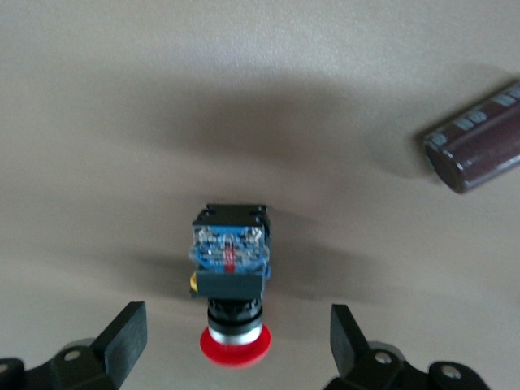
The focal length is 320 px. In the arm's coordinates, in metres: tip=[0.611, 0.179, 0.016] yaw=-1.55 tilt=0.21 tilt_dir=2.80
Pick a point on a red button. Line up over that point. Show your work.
Red button: pixel (231, 283)
Going straight down, the gripper lands at: (241, 310)
Error right in the picture ≈ -0.004 m
Error up in the picture ≈ 0.022 m
Picture right, in the arm's axes = (cos(yaw), sin(yaw)) = (cos(-1.55), sin(-1.55)) = (0.021, -1.000)
Picture up, in the arm's axes = (-sin(yaw), cos(yaw)) = (1.000, 0.021)
Move = error right * picture right + error up * picture up = -0.004 * (0.021, -1.000) + 0.022 * (1.000, 0.021) = (0.022, 0.004) m
Goal = tip + move = (0.611, 0.179) + (0.022, 0.004) = (0.633, 0.183) m
Length of the move = sqrt(0.022^2 + 0.004^2) = 0.022 m
Lined up before moving (within 0.02 m)? 0.022 >= 0.02, so no
